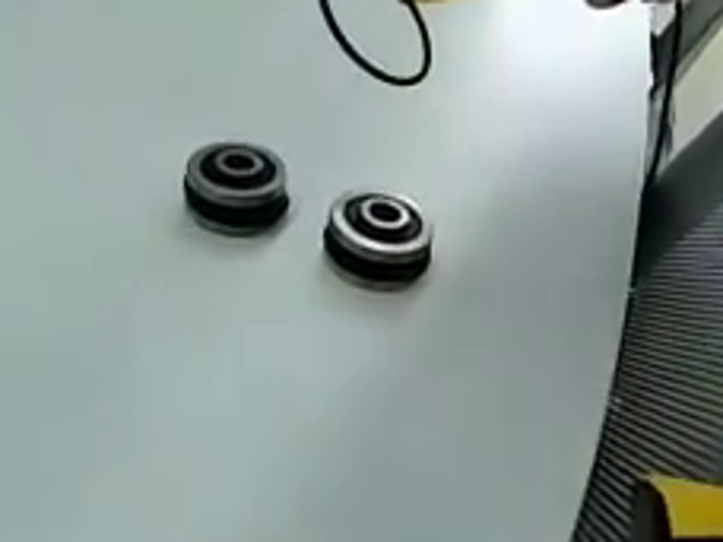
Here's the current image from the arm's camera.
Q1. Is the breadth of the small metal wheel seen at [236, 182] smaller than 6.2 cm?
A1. yes

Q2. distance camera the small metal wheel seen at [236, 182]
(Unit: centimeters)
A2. ~26 cm

